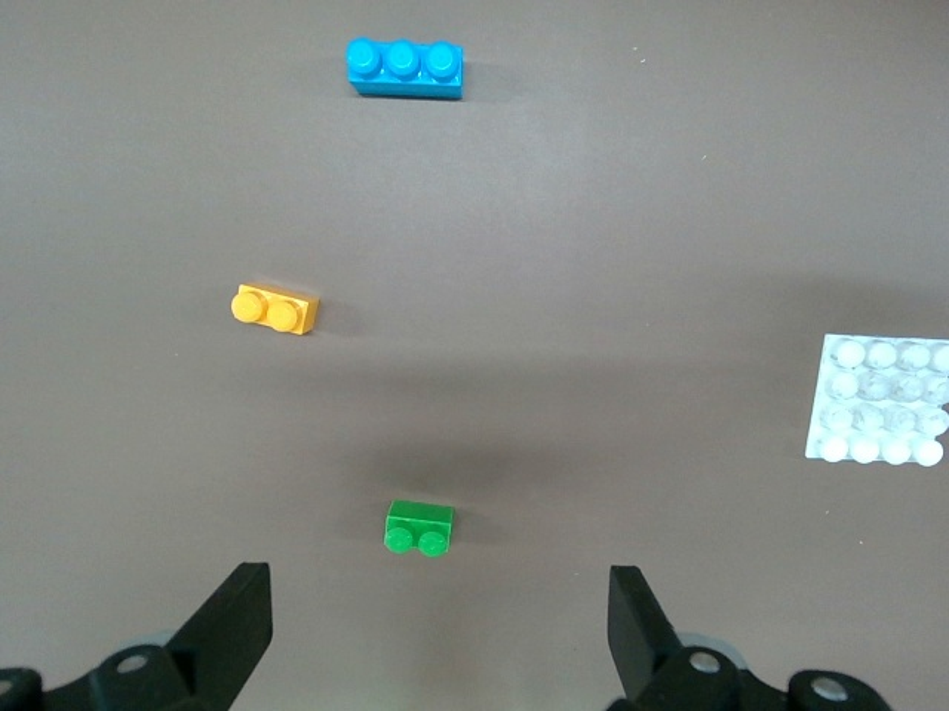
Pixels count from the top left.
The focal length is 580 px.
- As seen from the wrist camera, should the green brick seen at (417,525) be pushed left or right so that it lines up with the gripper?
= right
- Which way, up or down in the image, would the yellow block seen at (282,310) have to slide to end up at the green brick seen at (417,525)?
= down
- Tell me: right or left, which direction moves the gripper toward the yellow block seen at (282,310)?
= left
